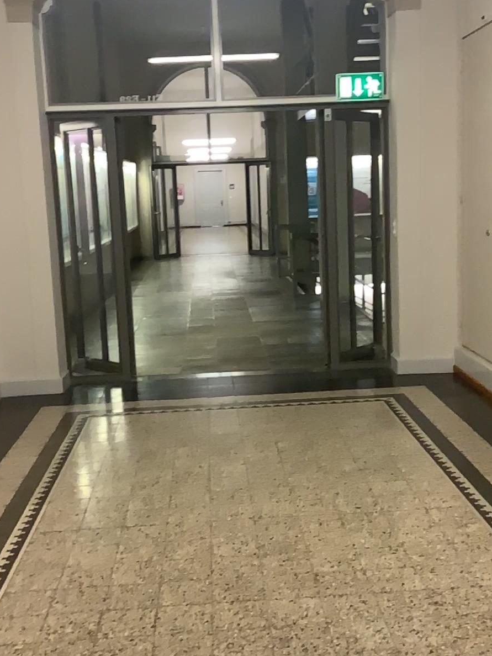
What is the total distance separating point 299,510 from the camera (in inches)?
162

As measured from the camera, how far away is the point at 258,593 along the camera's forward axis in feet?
10.9

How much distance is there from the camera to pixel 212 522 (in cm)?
401

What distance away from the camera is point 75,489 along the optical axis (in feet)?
14.7

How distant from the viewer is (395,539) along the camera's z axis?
12.3 ft

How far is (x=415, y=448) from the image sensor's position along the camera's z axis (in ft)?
16.2

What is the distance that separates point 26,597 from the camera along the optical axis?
10.9 feet

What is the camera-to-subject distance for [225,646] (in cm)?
293
